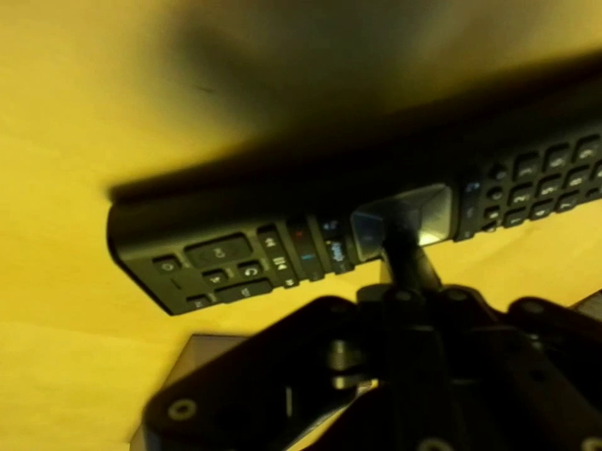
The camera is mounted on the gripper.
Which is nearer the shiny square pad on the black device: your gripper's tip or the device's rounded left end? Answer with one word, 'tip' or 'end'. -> Tip
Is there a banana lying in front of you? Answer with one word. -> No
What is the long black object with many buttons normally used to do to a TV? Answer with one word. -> Control
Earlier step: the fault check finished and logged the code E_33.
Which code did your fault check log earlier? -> E_33
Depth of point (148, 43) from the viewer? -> Estimated at 11.9 cm.
